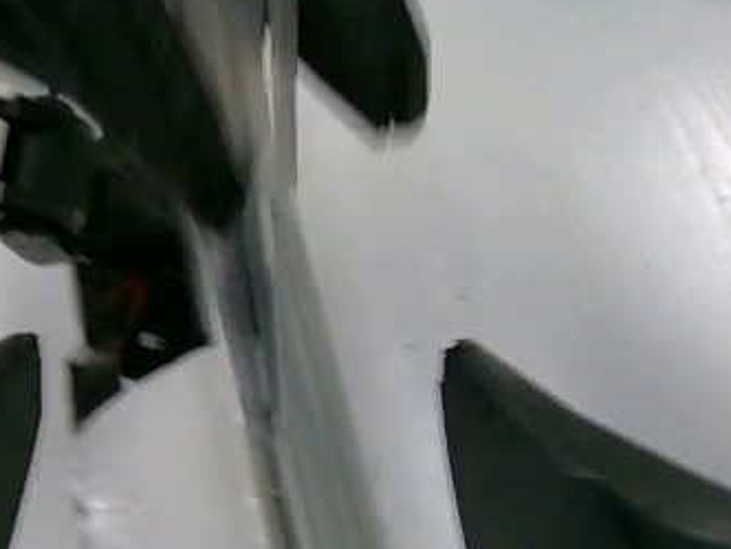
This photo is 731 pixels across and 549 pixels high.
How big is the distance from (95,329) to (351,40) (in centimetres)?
54.5

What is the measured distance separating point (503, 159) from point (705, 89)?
10.2 cm

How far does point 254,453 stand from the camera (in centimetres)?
49.3

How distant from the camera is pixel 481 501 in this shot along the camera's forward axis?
0.414 ft

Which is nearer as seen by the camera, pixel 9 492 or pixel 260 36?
pixel 260 36

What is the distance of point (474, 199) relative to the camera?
1.544ft

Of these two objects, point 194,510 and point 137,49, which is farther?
point 194,510

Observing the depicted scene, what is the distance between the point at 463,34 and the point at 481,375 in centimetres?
40.8

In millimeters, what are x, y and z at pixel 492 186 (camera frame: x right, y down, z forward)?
(66, -47, 468)

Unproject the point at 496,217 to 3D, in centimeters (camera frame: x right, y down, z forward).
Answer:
(6.7, -3.0, 46.1)

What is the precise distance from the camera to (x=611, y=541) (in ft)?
0.26

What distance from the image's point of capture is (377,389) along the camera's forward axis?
471 millimetres

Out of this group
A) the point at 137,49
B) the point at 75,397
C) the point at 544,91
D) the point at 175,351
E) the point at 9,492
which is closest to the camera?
the point at 137,49

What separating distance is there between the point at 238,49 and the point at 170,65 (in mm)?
12

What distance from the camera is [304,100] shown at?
0.56 meters

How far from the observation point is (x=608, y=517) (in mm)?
80

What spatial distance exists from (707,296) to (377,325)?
0.17 m

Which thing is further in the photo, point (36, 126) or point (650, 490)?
point (36, 126)

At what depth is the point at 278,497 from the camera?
48.6cm

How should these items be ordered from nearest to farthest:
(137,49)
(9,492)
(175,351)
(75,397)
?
(137,49)
(9,492)
(175,351)
(75,397)

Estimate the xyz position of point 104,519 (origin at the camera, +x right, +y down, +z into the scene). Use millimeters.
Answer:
(-168, 157, 545)

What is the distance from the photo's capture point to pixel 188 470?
0.52m

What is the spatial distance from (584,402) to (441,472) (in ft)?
0.26
